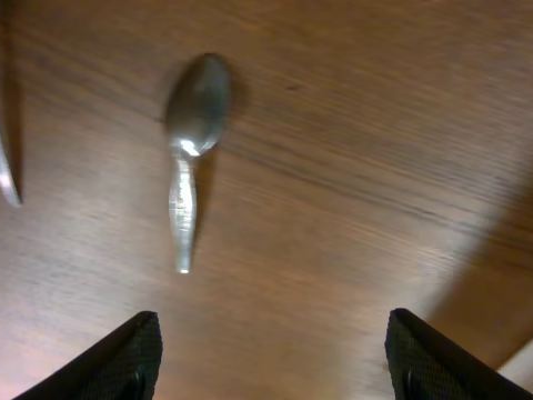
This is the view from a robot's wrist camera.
Question: For a straight-on approach to the spoon @ <198, 106>, what lateral and vertical repositioning does the gripper need first? In m, please.
Answer: left by 0.034 m / up by 0.040 m

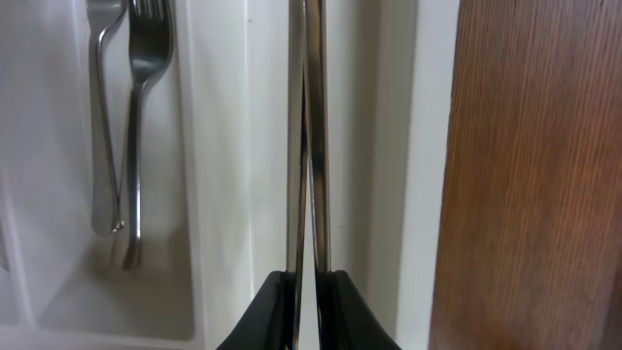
Question: For a straight-on approach to the fork @ <152, 69>, what lateral and vertical repositioning does the gripper need first? In m, please.
Answer: left by 0.092 m / up by 0.048 m

